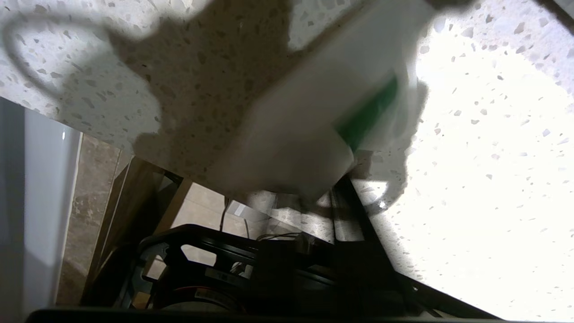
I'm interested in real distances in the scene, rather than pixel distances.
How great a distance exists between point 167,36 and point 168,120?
1.50 inches

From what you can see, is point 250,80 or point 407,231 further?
point 407,231

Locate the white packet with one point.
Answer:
(313, 130)

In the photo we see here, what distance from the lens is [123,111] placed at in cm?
13.4

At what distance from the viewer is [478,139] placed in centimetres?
13.3

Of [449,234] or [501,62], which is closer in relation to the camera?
[501,62]

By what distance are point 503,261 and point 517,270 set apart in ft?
0.047

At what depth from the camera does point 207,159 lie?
147 mm

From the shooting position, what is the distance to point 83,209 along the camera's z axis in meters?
0.420

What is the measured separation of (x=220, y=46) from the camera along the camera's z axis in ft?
0.377

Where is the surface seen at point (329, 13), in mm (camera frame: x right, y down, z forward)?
(16, -56, 105)

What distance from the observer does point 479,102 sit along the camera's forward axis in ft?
0.403

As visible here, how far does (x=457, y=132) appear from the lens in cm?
13.2

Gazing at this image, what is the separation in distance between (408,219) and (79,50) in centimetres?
17.8

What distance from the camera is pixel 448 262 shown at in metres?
0.186

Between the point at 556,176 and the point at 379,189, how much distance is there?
0.285ft

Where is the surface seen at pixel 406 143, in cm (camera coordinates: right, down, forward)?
(5.6, -1.1, 13.6)

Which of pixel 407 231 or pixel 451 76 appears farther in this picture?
pixel 407 231
